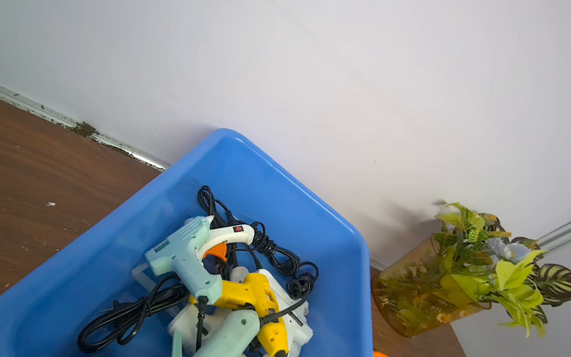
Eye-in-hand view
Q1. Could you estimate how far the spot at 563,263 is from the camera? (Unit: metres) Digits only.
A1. 0.674

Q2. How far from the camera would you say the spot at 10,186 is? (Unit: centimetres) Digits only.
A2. 29.8

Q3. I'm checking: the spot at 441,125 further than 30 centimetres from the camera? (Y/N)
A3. Y

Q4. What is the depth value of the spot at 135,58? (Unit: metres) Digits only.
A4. 0.395

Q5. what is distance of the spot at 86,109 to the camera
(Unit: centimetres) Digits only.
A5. 42.7

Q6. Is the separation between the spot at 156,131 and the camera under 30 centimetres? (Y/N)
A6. N

